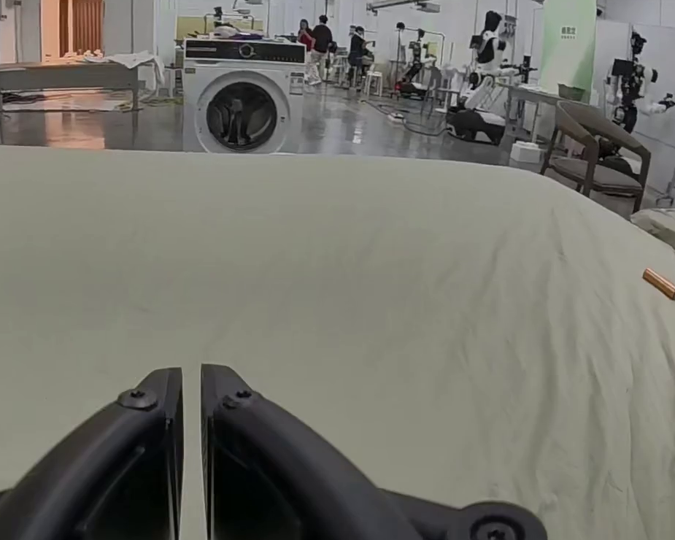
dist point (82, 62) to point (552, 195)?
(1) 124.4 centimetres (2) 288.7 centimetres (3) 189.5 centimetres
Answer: (3) 189.5 centimetres
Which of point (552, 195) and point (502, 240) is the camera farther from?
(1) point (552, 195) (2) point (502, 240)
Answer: (1) point (552, 195)
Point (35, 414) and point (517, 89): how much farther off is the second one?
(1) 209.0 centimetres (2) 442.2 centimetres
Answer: (2) 442.2 centimetres
